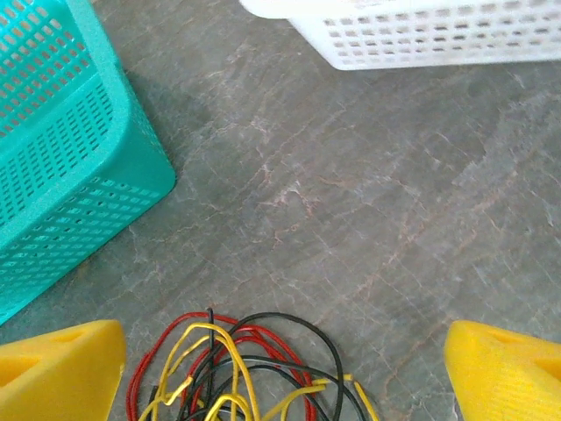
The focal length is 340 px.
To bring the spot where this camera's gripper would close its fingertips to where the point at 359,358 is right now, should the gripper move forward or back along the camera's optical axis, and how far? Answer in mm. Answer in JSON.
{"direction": "forward", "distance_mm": 123}

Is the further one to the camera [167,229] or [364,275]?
[167,229]

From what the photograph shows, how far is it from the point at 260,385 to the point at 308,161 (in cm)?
16.5

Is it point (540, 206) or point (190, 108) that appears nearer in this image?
point (540, 206)

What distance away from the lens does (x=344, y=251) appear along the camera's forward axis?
0.239 metres

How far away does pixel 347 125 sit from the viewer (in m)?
0.266

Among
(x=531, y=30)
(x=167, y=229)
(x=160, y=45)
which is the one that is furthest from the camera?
(x=160, y=45)

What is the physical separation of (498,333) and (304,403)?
0.563 feet

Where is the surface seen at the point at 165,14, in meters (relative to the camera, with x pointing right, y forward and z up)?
(-0.133, 0.381, 0.216)

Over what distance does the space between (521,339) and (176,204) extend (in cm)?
26.8

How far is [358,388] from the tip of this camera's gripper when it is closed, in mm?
145

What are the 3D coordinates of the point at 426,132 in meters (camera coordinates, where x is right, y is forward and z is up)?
(0.102, 0.244, 0.054)

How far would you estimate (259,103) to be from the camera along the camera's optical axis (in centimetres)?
30.0

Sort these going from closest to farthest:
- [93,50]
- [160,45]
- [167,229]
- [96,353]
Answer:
1. [96,353]
2. [93,50]
3. [167,229]
4. [160,45]

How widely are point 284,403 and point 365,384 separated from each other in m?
0.051

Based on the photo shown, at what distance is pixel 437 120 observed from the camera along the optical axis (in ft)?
0.798

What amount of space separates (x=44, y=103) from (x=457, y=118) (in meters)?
0.419

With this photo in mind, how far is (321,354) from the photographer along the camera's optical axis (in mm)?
225

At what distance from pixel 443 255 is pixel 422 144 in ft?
0.261

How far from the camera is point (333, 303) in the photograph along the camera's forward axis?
0.231 metres

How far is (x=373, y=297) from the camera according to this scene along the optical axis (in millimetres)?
224

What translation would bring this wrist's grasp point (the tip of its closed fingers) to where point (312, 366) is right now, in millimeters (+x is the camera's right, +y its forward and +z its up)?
(18, 131, -69)

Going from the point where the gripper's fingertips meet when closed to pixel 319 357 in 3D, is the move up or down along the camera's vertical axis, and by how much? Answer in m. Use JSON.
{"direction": "down", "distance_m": 0.063}

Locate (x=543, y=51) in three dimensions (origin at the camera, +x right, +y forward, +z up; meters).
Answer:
(0.162, 0.213, 0.098)

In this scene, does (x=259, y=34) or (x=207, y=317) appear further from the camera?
(x=259, y=34)

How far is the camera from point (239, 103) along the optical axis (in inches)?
12.12

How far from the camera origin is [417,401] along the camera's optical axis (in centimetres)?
20.0
